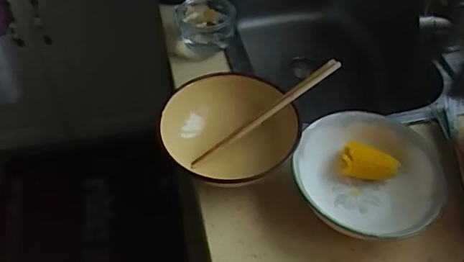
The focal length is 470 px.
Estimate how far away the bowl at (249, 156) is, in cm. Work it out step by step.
Edges: (158, 129), (301, 129)
Actual span ≈ 18.7 cm
Apparent span = 301 − 158 = 143 px
Depth = focal length × actual span ÷ apparent span = 470 × 18.7 ÷ 143 = 61.5 cm
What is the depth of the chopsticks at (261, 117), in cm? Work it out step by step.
Edges: (191, 167), (339, 61)
Actual span ≈ 23.9 cm
Apparent span = √((339 − 191)² + (167 − 61)²) = 182 px
Depth = focal length × actual span ÷ apparent span = 470 × 23.9 ÷ 182 = 61.7 cm
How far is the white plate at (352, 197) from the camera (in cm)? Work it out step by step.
Edges: (293, 174), (444, 174)
Actual span ≈ 18.9 cm
Apparent span = 444 − 293 = 151 px
Depth = focal length × actual span ÷ apparent span = 470 × 18.9 ÷ 151 = 58.8 cm
